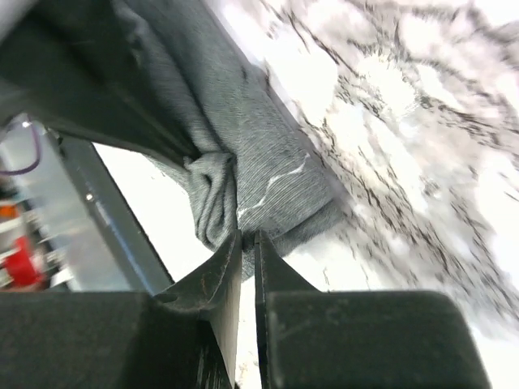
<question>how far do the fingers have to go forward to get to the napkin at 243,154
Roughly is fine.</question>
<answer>~3 cm</answer>
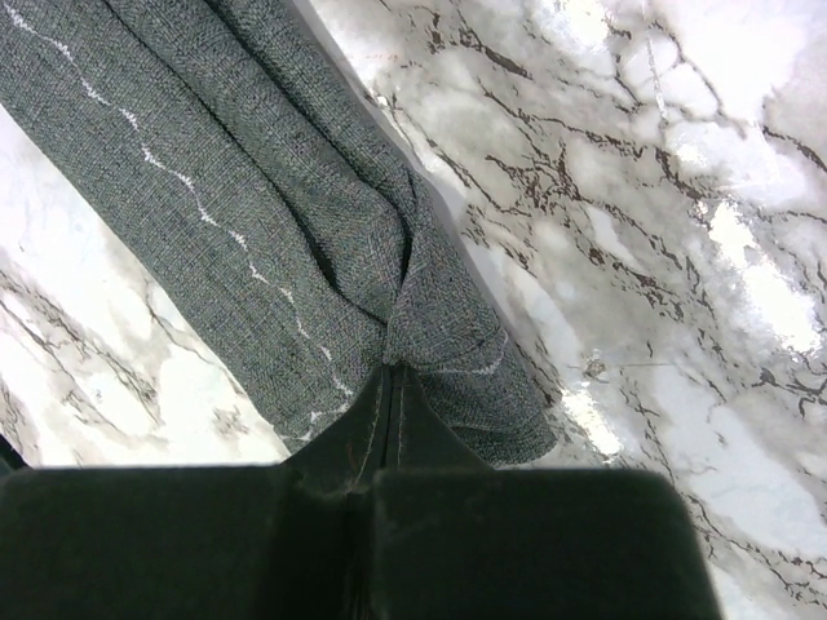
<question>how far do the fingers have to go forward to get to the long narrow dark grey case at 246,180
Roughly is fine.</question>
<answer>~4 cm</answer>
